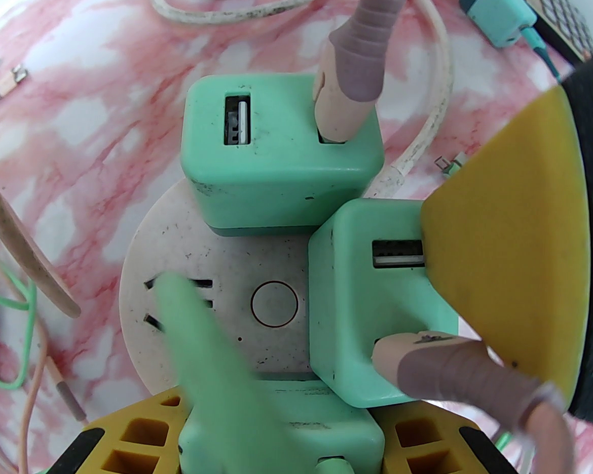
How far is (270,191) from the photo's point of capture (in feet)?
0.222

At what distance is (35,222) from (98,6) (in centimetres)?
14.2

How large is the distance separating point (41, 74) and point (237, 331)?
0.183m

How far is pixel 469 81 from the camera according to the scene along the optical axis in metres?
0.161

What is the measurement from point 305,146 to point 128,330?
0.080m

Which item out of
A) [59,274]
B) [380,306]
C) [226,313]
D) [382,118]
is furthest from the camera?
[382,118]

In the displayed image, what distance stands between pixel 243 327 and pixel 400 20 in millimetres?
186

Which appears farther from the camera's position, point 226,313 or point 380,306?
point 226,313

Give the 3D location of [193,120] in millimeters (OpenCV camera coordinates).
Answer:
(-20, -23, 62)

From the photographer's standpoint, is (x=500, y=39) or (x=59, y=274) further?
(x=500, y=39)

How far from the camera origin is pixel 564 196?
0.081 feet

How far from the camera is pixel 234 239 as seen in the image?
0.102 metres

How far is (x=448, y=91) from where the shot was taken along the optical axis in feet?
0.517

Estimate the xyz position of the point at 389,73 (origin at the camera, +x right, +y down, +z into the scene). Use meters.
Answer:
(0.048, -0.083, 0.155)

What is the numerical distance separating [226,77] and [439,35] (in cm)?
16.9

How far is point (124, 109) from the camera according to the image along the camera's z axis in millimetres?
138

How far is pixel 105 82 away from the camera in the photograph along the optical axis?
0.140 m

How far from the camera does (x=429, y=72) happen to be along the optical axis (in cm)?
15.8

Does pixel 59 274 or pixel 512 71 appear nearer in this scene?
pixel 59 274

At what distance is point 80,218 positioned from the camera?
12.8cm

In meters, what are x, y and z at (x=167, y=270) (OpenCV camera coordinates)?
(-0.040, 0.010, 0.100)

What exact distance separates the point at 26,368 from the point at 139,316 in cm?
8.7

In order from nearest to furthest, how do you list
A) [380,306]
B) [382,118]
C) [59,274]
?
1. [380,306]
2. [59,274]
3. [382,118]
